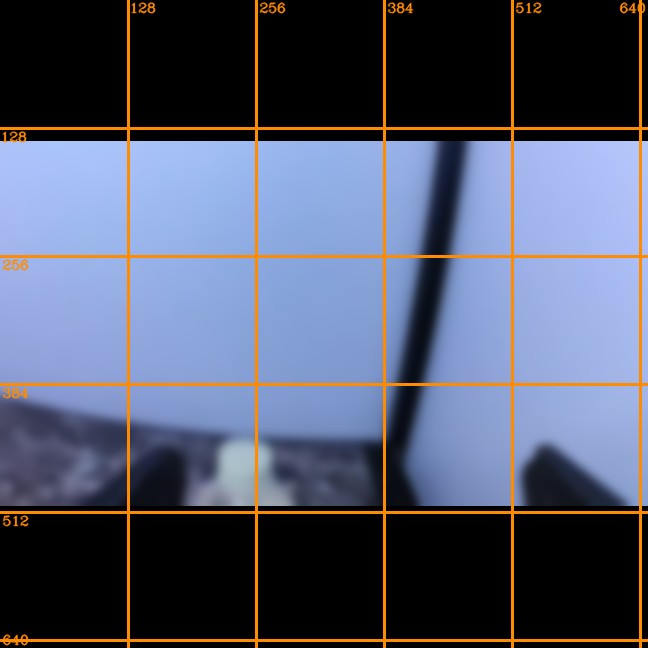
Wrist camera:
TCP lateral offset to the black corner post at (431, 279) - right: 99 millimetres
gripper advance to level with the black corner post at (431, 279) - 409 millimetres
